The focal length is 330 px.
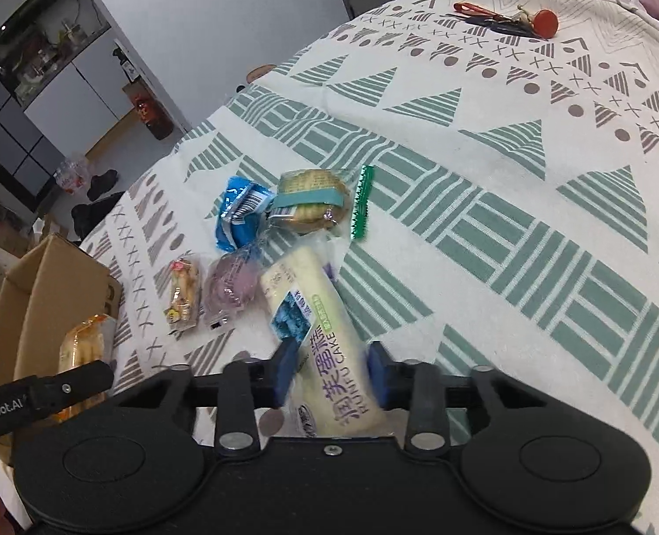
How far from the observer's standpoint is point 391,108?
0.258 metres

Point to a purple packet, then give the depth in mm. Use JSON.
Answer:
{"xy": [232, 286], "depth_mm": 196}

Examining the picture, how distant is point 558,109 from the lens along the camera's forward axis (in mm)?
194

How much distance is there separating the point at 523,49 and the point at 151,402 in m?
0.411

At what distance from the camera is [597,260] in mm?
133

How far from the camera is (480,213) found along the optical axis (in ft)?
0.585

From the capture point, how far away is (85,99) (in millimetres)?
1556

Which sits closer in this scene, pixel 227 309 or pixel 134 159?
pixel 227 309

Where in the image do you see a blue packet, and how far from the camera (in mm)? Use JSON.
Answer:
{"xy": [236, 212], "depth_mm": 218}

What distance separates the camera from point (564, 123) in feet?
0.610

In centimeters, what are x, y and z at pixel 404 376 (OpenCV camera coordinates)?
(2.3, 3.4, 9.4)

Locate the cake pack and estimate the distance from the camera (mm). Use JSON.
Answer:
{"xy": [319, 330], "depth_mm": 139}

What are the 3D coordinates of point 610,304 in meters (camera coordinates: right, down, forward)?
(0.143, 0.019, 0.120)

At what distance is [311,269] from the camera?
0.178m

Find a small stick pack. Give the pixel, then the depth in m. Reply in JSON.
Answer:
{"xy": [184, 295], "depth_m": 0.213}

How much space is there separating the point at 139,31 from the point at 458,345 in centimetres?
131.9

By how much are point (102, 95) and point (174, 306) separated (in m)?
2.388

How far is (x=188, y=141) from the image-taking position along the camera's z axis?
35.8 centimetres

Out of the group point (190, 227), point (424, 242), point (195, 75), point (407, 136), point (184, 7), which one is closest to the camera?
point (424, 242)

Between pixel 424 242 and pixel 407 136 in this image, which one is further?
pixel 407 136

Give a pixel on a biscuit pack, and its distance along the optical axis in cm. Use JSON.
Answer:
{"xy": [311, 199], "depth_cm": 21.4}

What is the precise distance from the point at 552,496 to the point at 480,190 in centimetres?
18.5
